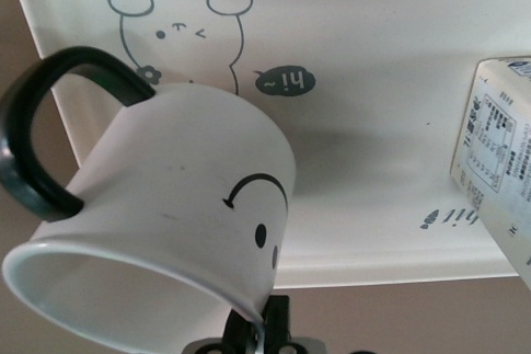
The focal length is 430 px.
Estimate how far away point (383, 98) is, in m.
0.209
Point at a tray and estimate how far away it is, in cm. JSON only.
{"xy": [349, 11], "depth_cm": 18.3}
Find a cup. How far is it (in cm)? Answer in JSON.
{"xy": [160, 239], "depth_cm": 12.3}
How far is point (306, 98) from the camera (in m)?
0.207
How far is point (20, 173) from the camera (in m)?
0.110
